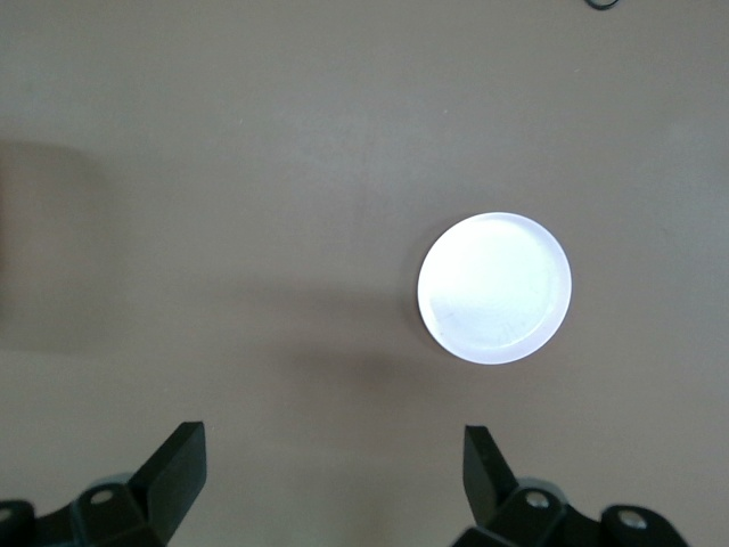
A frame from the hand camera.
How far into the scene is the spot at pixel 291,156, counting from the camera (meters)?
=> 0.524 m
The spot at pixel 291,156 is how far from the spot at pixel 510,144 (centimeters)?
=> 26.2 cm
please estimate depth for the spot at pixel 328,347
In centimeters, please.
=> 55.8 cm
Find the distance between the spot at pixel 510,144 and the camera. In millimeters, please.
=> 523 mm
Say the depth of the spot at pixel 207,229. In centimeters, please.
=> 53.6 cm
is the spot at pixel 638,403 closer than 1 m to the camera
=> yes
